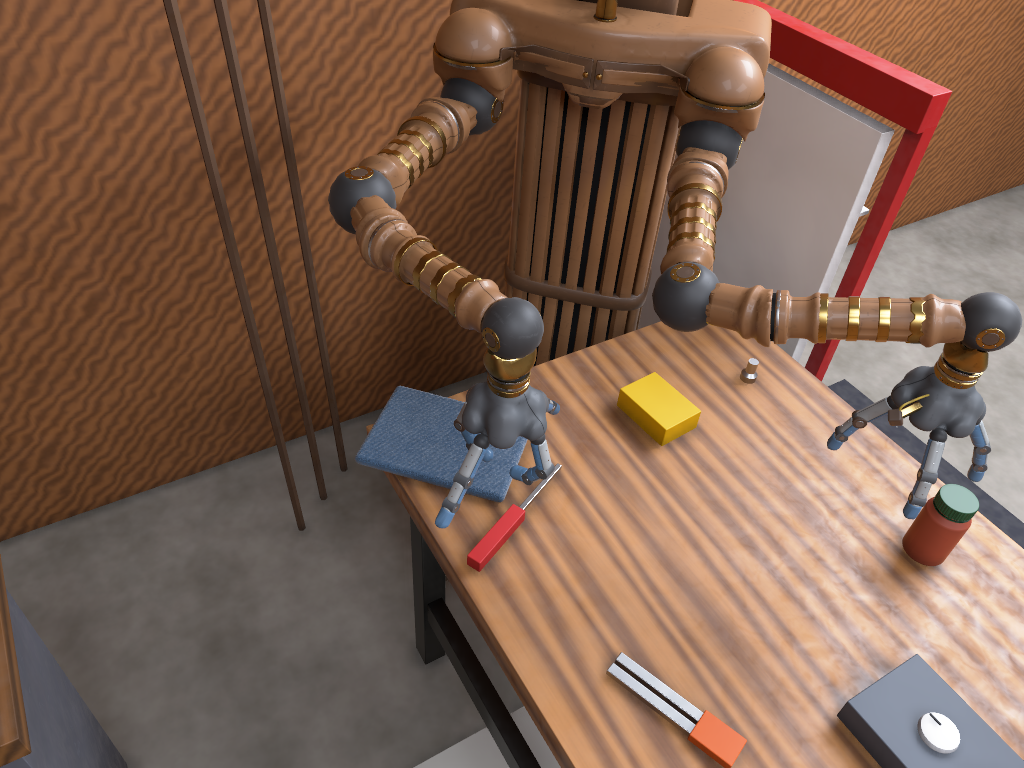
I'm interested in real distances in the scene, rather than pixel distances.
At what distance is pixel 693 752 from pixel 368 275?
5.498 ft

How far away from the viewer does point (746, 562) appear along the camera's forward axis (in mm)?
1414

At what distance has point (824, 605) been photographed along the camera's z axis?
135.9 cm

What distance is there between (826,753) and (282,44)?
1.807 metres

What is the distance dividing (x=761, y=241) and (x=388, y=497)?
4.454 ft

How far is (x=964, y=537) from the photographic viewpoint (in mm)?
1484

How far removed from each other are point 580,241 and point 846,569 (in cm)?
92.5

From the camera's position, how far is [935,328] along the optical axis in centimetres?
108.7

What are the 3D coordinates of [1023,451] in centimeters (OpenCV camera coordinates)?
(183.7, 24.2, 285.5)

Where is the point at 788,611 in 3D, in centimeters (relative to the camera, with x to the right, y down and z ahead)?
(46.8, 38.5, 134.7)

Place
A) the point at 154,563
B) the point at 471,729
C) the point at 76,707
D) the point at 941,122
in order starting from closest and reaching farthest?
the point at 76,707 < the point at 471,729 < the point at 154,563 < the point at 941,122

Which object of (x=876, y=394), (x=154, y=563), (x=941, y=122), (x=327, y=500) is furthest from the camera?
(x=941, y=122)

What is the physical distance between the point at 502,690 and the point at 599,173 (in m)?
1.336

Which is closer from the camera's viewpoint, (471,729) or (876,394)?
(471,729)

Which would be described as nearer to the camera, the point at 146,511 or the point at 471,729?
the point at 471,729

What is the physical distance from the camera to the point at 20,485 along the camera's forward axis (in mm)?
2244

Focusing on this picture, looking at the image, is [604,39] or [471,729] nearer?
[604,39]

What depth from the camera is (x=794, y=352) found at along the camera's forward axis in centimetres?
205.5

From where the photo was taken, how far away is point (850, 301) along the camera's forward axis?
44.76 inches

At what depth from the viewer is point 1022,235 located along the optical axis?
12.957ft

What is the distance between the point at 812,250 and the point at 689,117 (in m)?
0.584

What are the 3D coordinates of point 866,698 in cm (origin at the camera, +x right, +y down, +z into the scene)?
(53.0, 47.1, 119.0)

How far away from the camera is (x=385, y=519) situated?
2.471 m
